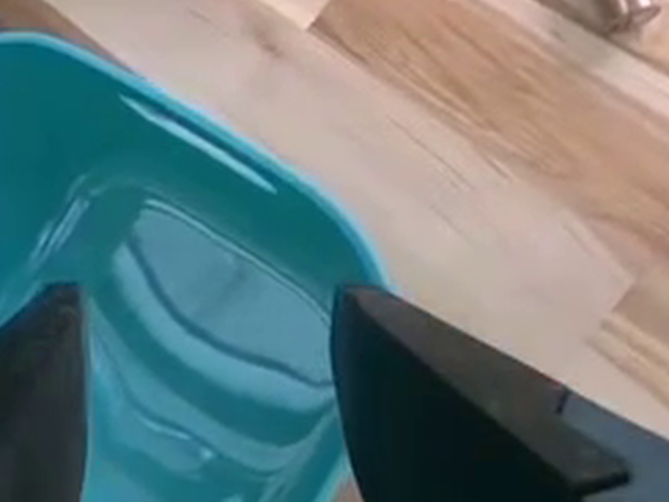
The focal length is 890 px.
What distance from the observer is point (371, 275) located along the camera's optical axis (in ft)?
0.636

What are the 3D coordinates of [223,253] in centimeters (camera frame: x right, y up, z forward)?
(-3.5, -0.1, 27.4)

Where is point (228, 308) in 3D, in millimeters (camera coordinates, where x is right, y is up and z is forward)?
(-33, -17, 272)

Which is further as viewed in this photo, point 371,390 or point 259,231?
point 259,231

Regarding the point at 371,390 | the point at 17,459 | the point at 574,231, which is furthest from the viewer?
the point at 574,231

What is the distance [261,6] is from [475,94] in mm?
74

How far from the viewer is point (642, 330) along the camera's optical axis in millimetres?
254

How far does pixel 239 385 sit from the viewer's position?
0.268 metres

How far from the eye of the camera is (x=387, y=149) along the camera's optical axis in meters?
0.273

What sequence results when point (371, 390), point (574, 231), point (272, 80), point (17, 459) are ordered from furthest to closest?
1. point (272, 80)
2. point (574, 231)
3. point (371, 390)
4. point (17, 459)

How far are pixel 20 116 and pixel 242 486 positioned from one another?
124 millimetres

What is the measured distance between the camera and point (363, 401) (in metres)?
0.099

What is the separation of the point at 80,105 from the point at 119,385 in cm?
9.1

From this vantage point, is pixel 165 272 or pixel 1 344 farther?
pixel 165 272

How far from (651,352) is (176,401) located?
0.424ft

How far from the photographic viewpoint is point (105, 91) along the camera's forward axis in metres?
0.219

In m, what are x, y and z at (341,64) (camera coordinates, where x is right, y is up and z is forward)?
(0.001, 0.058, 0.280)

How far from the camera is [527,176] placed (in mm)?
265

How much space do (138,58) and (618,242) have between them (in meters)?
0.157

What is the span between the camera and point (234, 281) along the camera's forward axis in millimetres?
273

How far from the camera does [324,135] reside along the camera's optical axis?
277 mm

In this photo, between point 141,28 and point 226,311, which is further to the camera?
point 141,28

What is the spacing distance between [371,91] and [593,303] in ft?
0.279
